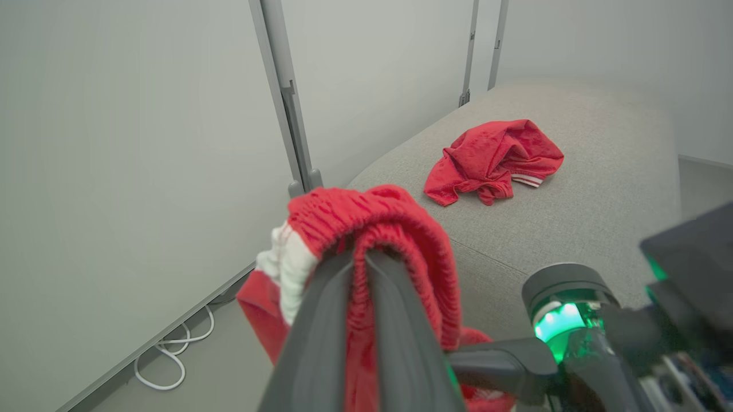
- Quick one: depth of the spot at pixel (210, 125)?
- The spot at pixel (210, 125) has a depth from the camera of 22.3 inches.
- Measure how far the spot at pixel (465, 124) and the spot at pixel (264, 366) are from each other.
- The spot at pixel (465, 124) and the spot at pixel (264, 366) sit about 29.5 inches from each other.
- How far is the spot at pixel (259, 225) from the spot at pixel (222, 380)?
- Measured point to point, the spot at pixel (259, 225) and the spot at pixel (222, 380) are 14.2 inches apart.
